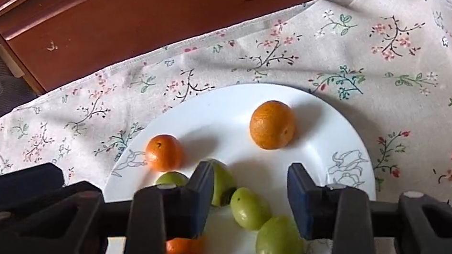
Prompt: Can you tell me if the orange at (272,122) is too wide for a gripper that opens to 70 millimeters? Reply YES or NO.
Response: NO.

Prompt: Hey, how would you shift the orange at (272,122) so it ends up where the green fruit at (251,211) is? Use the camera's left/right, up/down and forward/back.
Response: 15 millimeters to the left, 52 millimeters down, 35 millimeters back.

Prompt: Which way in the image, up or down, should the robot move the green fruit at (251,211) to put it at the white plate at (211,122)?
Response: Up.

